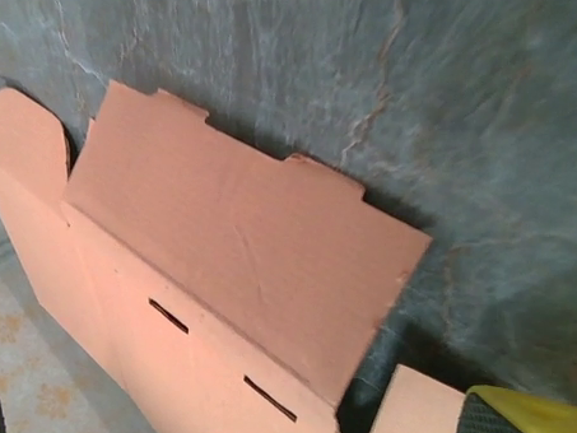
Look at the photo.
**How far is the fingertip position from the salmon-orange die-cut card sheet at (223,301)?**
0.032 m.

